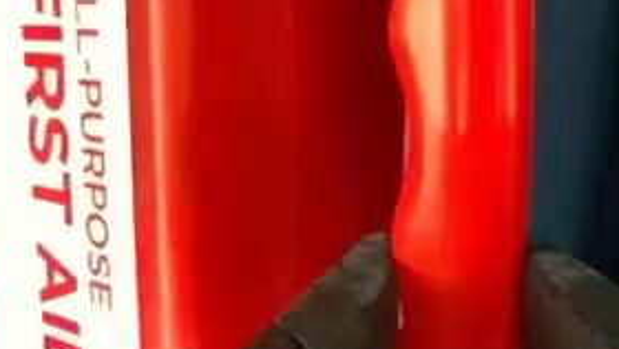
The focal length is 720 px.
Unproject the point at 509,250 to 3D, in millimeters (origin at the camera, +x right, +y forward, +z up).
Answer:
(27, 93, -10)

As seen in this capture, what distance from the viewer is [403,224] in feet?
0.320

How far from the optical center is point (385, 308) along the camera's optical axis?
0.087 meters

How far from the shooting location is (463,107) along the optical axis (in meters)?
0.092

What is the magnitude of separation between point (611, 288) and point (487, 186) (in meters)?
0.020

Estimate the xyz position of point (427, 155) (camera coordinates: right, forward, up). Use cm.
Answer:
(1.6, 9.5, 0.3)

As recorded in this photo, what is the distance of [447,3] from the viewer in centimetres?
9.0

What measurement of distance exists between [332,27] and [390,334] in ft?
0.194

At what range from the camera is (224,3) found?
0.386 ft

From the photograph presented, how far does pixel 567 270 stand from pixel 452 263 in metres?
0.015

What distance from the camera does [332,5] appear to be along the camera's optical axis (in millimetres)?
125

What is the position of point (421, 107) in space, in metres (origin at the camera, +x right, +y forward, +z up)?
(0.015, 0.096, 0.009)

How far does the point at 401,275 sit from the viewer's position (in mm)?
98

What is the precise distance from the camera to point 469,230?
0.092 meters

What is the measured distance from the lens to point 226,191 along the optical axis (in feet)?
0.403
